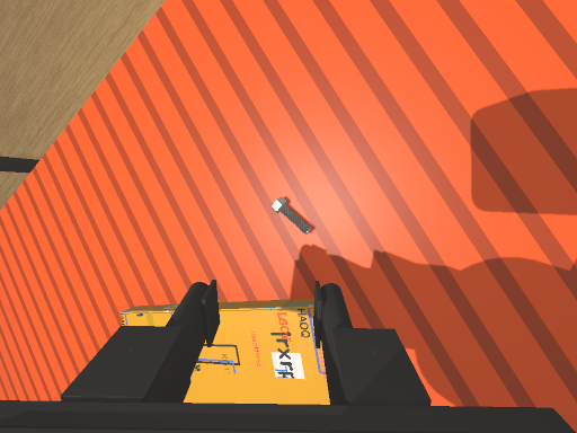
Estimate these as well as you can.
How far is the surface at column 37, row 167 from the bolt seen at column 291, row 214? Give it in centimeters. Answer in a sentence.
I get 28.8 cm.
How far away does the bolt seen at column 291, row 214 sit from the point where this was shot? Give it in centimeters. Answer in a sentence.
That's 16.8 cm.
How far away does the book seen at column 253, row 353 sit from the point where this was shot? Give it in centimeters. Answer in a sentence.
I'd estimate 17.8 cm.
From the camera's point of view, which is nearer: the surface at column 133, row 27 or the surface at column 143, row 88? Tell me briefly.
The surface at column 143, row 88, it seems.
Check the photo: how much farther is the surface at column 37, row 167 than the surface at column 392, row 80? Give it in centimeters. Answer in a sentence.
I'd say 12.9 cm.
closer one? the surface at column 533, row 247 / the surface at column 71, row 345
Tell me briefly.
Going with the surface at column 533, row 247.
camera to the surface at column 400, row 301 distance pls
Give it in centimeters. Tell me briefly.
Maybe 15.4 cm.
